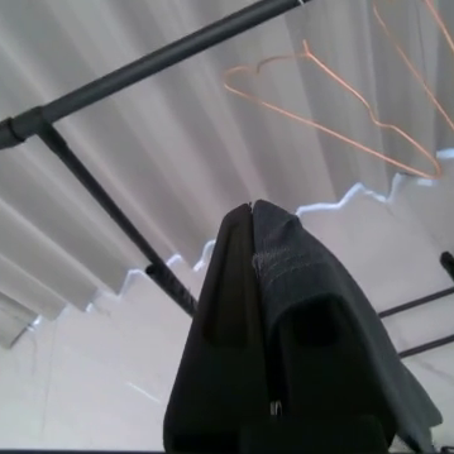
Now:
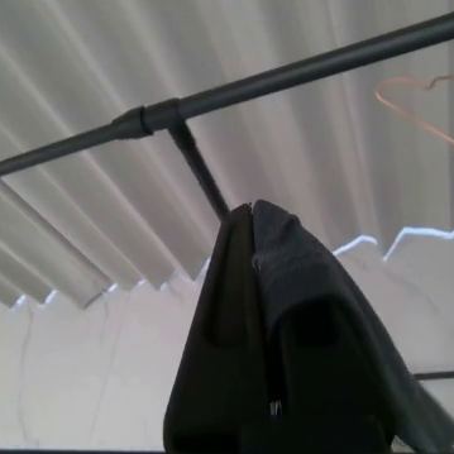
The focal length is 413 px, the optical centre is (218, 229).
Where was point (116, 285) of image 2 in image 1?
[41, 316]
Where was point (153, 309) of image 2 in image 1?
[82, 331]
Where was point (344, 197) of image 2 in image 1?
[240, 188]
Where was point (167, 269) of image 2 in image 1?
[90, 289]
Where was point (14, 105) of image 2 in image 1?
out of view
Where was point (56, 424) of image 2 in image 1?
out of view
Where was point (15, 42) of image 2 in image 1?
out of view
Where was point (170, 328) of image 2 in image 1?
[102, 345]
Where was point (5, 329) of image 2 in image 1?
out of view
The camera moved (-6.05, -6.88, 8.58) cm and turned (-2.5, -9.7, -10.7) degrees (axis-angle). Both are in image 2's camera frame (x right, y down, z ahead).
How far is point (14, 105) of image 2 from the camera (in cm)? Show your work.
Match in image 1: out of view, so can't triangulate
Depth by eye ~ 115.2 cm
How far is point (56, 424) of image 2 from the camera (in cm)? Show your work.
Match in image 1: out of view, so can't triangulate
Depth by eye ~ 157.1 cm
